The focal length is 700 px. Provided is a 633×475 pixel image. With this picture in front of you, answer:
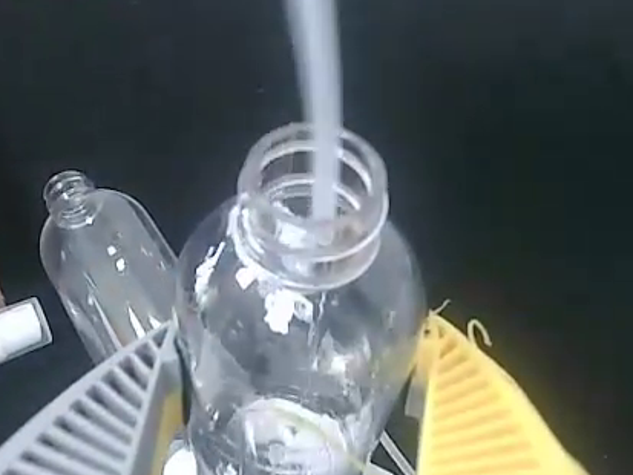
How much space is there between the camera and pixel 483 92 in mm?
369

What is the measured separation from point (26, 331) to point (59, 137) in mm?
132

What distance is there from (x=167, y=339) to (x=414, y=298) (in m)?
0.04

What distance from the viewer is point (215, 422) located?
0.384ft

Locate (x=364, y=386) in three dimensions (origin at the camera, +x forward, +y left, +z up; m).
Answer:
(0.108, -0.007, -0.023)

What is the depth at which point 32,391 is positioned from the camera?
0.803ft

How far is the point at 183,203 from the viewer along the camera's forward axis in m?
0.31

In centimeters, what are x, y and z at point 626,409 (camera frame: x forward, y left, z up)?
(26.2, -11.2, -6.2)

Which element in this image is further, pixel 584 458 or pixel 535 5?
pixel 535 5

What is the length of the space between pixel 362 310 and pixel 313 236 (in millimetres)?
18

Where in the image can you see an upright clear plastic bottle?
(285, 385)

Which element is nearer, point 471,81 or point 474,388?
point 474,388

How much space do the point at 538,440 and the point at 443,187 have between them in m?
0.24

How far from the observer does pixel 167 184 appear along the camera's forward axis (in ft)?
1.02

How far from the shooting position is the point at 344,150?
3.59 inches

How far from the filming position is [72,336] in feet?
0.85

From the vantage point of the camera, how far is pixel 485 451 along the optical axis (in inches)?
3.76
